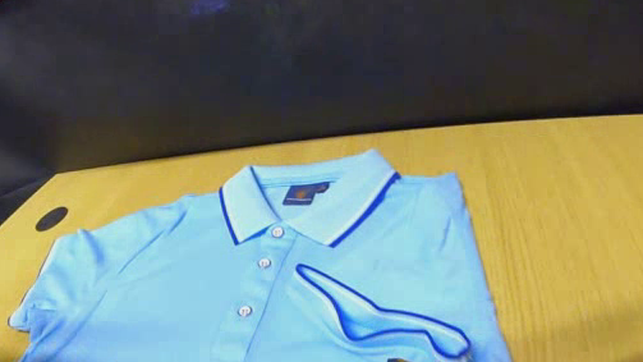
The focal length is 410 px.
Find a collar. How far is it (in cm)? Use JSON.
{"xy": [358, 173], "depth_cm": 36.8}
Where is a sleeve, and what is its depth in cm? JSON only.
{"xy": [91, 253], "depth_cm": 39.0}
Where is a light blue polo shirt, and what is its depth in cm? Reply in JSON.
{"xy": [278, 282], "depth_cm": 29.1}
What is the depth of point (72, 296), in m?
0.34
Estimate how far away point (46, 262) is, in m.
0.40
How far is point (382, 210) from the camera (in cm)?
32.9
